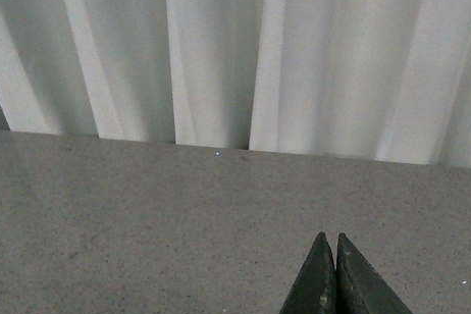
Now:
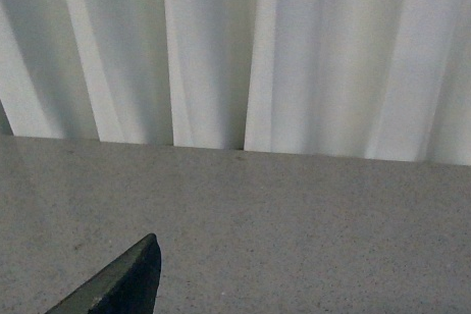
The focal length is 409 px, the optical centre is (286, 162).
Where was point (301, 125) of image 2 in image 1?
[309, 126]
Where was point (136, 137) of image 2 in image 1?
[136, 134]
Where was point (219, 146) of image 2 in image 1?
[223, 145]
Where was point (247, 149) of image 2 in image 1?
[252, 148]
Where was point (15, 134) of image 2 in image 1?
[12, 129]
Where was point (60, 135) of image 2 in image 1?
[58, 131]
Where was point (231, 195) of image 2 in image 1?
[235, 199]
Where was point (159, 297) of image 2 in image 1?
[157, 313]
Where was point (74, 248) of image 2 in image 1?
[70, 256]
